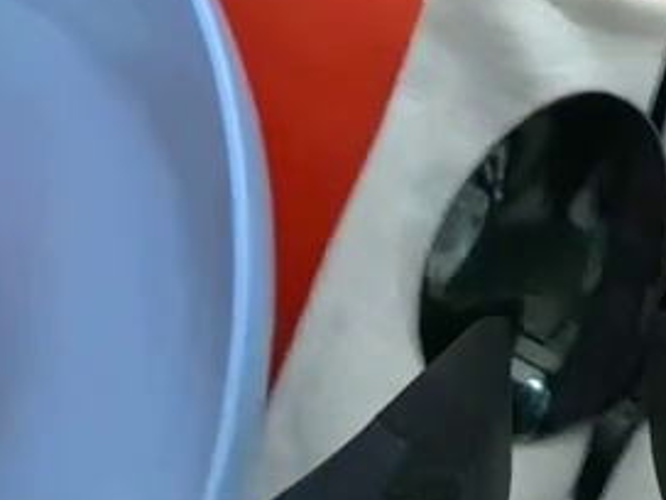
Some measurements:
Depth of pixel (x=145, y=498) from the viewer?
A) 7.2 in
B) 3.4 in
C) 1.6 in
A
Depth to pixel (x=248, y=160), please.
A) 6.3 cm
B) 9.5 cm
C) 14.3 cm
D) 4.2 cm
C
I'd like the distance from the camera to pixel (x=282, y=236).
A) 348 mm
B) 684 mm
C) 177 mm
C
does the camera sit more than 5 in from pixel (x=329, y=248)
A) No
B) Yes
B
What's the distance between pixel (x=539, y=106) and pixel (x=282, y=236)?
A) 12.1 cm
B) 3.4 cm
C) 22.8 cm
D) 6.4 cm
D
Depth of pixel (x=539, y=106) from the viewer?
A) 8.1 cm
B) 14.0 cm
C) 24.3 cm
B
